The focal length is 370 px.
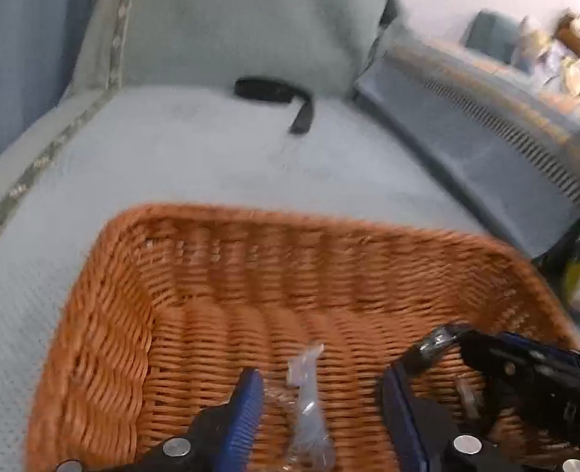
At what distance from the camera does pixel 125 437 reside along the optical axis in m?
0.143

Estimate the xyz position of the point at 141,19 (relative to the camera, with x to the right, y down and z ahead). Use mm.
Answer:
(-383, -555, 770)

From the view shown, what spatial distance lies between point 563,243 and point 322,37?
2.584 ft

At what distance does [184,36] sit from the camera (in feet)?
2.672

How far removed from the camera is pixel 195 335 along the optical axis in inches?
8.37

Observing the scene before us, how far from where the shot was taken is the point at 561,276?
0.358 m

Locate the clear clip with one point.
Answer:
[305,410]

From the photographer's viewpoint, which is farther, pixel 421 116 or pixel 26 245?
pixel 421 116

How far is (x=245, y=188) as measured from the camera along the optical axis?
40.8 cm

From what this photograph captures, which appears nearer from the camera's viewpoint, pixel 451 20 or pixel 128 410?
pixel 128 410

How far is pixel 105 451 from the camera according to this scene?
12.4cm

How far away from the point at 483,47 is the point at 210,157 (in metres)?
1.124

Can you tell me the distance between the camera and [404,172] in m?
0.568

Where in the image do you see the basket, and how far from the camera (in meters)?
(133, 319), 0.193 meters

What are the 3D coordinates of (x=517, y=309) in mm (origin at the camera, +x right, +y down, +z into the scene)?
(167, 50, 231)

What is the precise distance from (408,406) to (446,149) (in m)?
0.608

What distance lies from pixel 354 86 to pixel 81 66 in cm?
72.3

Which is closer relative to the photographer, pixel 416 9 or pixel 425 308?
pixel 425 308

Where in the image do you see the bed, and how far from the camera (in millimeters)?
(205, 150), 490 millimeters

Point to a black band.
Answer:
[274, 92]

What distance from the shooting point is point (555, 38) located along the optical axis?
3.594 feet
